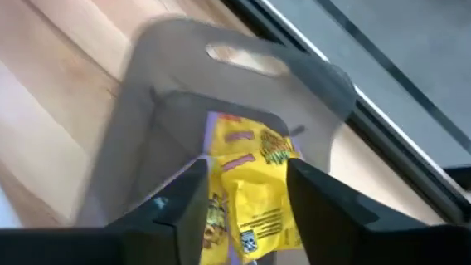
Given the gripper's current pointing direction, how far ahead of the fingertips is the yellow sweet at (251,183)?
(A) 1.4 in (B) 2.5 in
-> B
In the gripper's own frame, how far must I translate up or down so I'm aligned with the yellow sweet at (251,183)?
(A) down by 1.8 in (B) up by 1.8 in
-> A
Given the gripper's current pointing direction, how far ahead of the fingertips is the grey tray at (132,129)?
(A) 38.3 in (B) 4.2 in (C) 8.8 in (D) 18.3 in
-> B
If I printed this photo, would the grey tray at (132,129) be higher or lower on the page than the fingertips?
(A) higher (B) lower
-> A
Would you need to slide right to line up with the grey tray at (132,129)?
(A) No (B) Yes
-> A
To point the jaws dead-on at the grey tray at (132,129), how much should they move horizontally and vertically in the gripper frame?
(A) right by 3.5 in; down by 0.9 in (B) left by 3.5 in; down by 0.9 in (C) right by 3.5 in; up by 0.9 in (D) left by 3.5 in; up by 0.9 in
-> B
